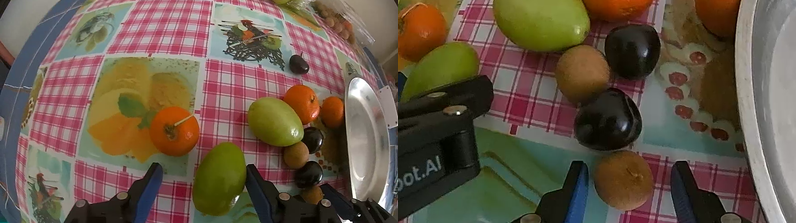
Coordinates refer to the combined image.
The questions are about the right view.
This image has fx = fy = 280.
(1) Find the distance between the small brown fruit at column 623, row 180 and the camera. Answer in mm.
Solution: About 108 mm.
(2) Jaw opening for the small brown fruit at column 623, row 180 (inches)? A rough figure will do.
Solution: About 1 in.
